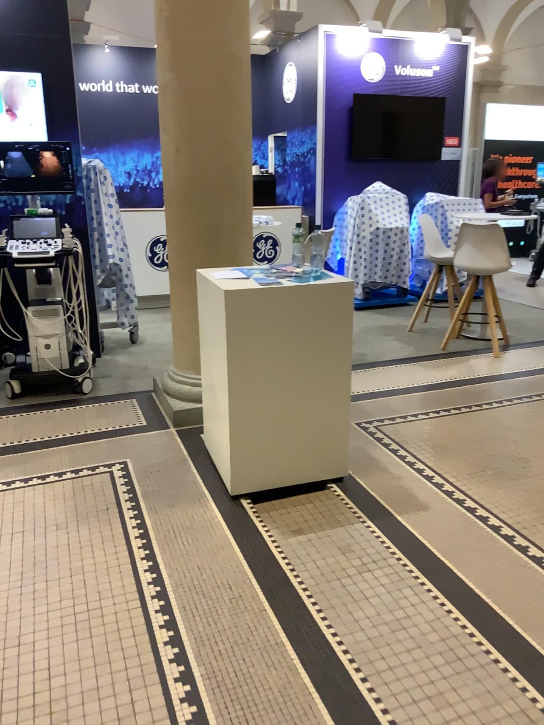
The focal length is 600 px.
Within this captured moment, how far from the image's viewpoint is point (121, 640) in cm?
194

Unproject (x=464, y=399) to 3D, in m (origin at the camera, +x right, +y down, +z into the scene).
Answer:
(1.28, 0.30, 3.98)

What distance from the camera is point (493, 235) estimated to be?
4.83 m

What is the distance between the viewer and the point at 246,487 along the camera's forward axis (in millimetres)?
2793

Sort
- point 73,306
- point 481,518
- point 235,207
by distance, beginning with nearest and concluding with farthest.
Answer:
point 481,518
point 235,207
point 73,306

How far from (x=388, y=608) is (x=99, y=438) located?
198 cm

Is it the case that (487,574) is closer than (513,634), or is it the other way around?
(513,634)

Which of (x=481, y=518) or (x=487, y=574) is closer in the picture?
(x=487, y=574)

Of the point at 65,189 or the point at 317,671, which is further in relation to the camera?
the point at 65,189

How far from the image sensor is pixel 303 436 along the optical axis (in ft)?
9.25

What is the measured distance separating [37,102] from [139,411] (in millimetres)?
2358

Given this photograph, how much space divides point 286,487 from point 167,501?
562 millimetres

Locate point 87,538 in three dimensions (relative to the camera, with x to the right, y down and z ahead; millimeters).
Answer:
(-755, 758, 2488)

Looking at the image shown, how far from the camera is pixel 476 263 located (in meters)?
4.84

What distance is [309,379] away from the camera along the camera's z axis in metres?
2.75

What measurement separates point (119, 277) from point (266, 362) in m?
2.71

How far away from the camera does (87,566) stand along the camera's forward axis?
7.57 feet

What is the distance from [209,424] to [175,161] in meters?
1.46

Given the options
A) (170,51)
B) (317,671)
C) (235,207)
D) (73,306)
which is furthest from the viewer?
(73,306)

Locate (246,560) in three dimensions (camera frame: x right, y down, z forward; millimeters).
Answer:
(-94, 801, 2340)

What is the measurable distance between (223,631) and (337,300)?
1422 millimetres

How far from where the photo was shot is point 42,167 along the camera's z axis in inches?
158

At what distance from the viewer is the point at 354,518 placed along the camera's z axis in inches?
104
